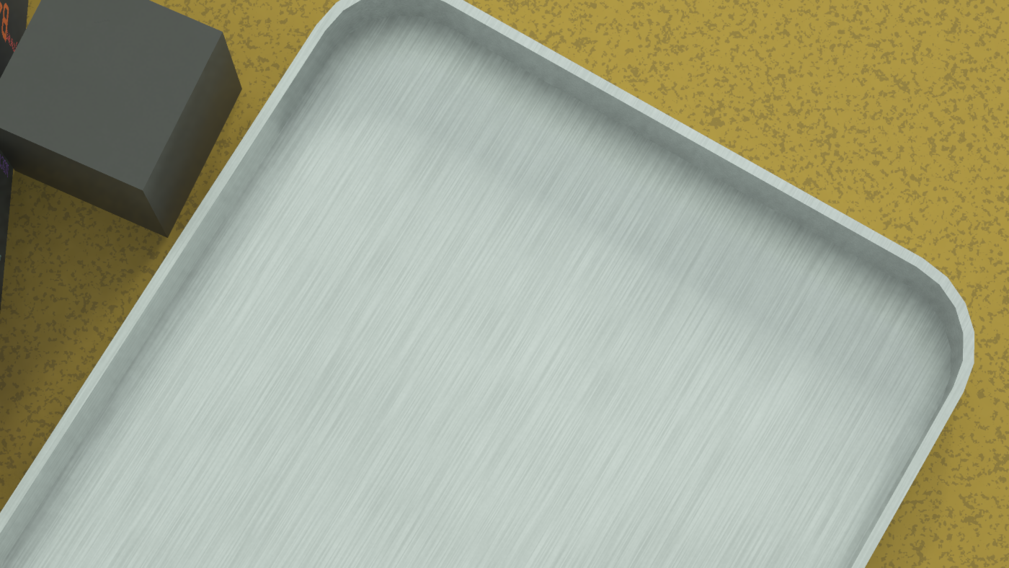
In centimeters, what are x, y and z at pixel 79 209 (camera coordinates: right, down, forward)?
(-11.3, -2.0, 66.6)

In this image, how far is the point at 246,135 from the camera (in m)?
0.648

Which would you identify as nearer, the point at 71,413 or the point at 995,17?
the point at 71,413

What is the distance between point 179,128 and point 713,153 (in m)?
0.137

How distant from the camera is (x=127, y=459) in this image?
64.6 centimetres

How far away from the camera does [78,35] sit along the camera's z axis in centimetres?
62.9

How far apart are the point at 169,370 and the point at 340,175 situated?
0.069 m

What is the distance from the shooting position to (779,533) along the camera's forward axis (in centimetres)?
64.1

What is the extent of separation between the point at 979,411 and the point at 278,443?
18.3cm

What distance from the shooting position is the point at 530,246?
0.660 meters

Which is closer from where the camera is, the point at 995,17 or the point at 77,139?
the point at 77,139

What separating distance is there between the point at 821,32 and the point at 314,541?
0.194 m

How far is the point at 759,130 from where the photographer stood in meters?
0.670

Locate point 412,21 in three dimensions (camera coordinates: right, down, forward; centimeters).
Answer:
(-2.5, -7.1, 67.5)

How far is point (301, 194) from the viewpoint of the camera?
26.11 inches

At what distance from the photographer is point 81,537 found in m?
0.642

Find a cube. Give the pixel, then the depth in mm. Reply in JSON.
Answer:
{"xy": [117, 104], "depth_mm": 625}
